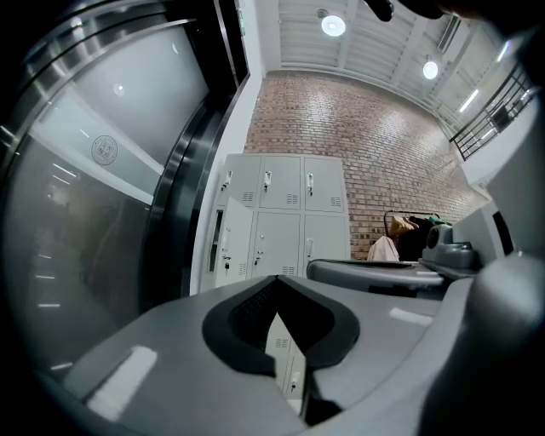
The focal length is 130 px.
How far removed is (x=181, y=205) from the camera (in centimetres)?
65.8

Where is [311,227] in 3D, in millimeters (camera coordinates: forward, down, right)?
(763, 70, 231)

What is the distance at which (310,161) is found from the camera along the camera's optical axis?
89.6 centimetres

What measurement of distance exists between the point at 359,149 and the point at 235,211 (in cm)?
178.8

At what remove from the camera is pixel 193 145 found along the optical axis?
78.4cm

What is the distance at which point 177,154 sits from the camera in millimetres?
705

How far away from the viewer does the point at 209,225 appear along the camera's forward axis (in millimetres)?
818

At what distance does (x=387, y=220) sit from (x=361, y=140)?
1.166 m

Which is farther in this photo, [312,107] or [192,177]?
[312,107]

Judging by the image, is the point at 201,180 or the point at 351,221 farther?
the point at 351,221

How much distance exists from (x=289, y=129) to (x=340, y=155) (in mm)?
768

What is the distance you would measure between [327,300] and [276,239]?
697 mm

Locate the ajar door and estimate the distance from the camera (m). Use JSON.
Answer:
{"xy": [232, 249], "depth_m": 0.606}

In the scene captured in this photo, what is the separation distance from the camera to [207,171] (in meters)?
0.758

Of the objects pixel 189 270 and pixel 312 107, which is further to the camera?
pixel 312 107

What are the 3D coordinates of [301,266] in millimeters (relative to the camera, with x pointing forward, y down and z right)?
(704, 292, 160)

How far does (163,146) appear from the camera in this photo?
23.25 inches

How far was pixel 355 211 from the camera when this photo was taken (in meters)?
1.201
